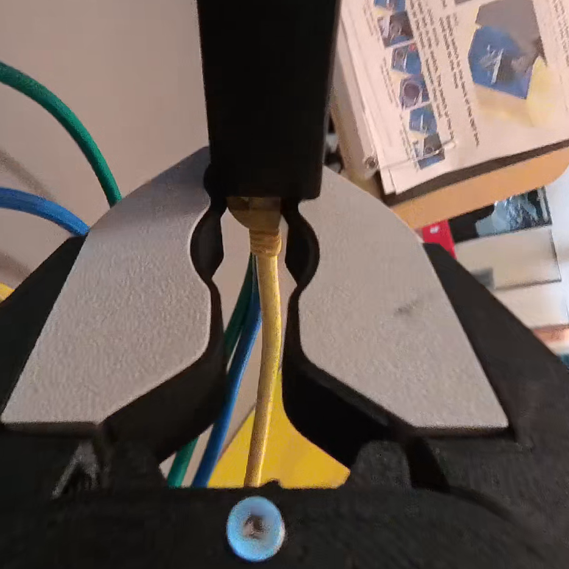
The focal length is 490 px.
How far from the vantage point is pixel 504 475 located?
0.217 ft

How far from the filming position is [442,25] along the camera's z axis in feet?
1.36

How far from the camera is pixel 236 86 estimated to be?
84 millimetres

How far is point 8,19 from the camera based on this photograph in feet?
0.59

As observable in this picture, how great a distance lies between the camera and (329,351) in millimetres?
78

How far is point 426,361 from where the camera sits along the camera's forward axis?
0.08 metres

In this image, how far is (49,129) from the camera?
196mm

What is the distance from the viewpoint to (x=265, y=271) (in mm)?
129

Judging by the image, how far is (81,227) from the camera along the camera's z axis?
0.18m
